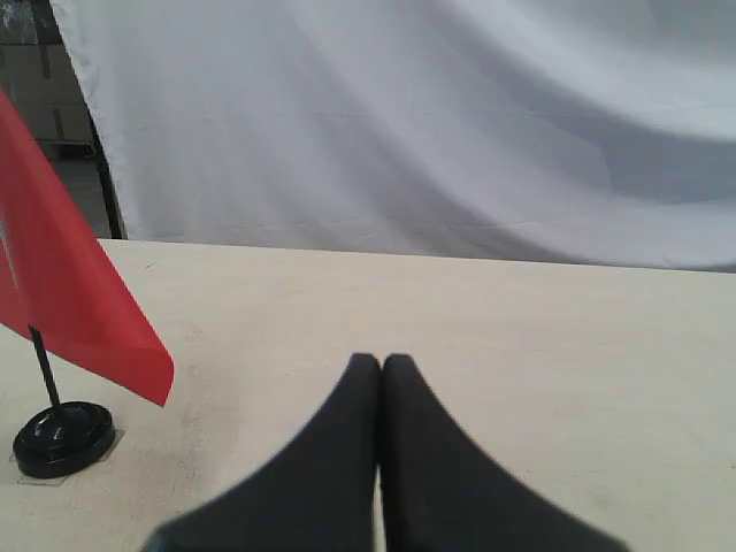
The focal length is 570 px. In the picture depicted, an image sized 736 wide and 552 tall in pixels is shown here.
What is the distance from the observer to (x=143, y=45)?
0.85 metres

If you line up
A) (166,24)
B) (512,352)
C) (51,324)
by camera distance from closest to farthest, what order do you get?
1. (51,324)
2. (512,352)
3. (166,24)

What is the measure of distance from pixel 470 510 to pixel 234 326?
543mm

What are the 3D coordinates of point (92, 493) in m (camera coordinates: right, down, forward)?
(-0.184, 0.162, 0.384)

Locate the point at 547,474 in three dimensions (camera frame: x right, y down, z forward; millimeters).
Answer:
(127, 156, 402)

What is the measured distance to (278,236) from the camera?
94.1cm

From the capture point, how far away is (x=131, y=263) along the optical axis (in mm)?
728

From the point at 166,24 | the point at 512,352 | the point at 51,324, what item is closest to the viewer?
the point at 51,324

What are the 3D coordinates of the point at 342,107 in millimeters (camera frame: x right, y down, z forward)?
(-37, -220, 861)

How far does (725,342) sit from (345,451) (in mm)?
601

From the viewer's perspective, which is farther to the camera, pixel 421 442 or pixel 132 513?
pixel 132 513

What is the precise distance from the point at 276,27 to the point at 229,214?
0.30m

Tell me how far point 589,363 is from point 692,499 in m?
0.16

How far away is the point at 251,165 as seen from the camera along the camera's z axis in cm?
89.8

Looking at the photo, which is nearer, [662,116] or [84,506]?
[84,506]

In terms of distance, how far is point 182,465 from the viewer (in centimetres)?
40.9

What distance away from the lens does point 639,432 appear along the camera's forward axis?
1.451 ft

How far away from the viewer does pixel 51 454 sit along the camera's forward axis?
390mm

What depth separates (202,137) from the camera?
88.7cm

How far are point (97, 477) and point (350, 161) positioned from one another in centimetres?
60.0

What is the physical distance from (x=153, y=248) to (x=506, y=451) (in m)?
0.55

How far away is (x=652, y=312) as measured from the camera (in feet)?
2.01

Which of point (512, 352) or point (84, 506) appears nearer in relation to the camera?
point (84, 506)
